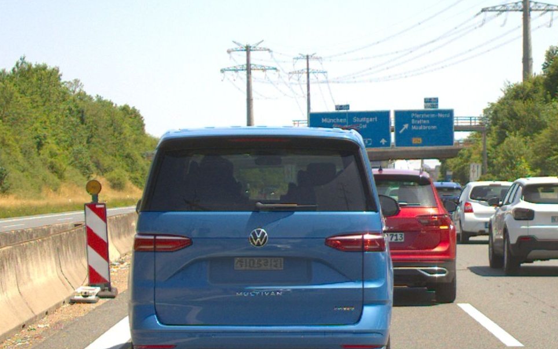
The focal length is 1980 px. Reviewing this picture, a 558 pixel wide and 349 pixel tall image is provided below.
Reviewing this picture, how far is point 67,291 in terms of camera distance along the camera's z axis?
2291cm

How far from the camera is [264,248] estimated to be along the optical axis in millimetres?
13663

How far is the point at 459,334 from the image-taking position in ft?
62.8

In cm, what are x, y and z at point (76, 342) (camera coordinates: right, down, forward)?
(-187, 154, 1831)

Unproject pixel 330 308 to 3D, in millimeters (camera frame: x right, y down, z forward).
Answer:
(355, 915, 13611)

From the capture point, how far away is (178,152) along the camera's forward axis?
1396cm

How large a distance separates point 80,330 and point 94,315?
1.69 m

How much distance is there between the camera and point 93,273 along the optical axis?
87.3ft

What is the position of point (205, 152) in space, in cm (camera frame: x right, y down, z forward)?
(-52, -15, 1393)

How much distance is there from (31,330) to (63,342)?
2.70 ft

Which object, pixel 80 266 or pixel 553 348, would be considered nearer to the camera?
pixel 553 348

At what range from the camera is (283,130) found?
14.2m

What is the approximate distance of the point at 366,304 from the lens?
1365cm

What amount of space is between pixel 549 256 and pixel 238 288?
17175 millimetres

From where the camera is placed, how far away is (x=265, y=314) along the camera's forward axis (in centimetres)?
1361

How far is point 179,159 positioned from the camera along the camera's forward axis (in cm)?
1383

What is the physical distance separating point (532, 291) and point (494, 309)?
155 inches

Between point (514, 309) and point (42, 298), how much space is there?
5.65m

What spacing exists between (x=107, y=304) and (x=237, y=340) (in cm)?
1005
